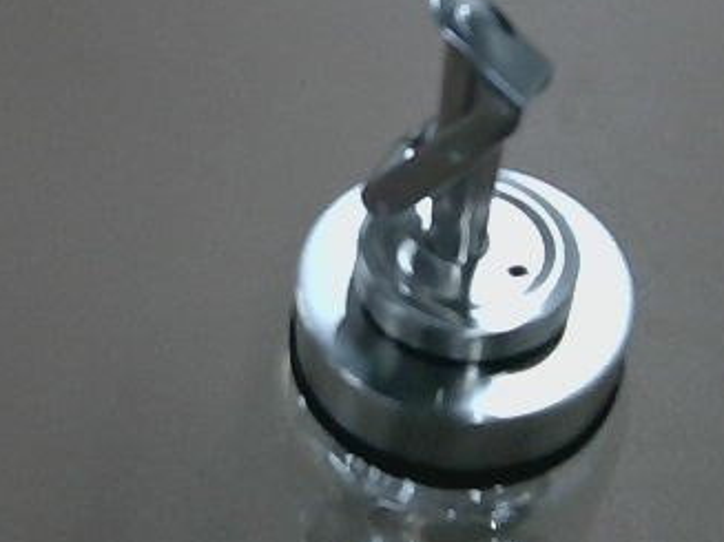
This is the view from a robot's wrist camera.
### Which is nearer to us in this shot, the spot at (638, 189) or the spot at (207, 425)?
The spot at (207, 425)

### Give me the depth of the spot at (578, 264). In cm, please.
16.3 cm

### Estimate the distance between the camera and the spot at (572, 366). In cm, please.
15.9 cm

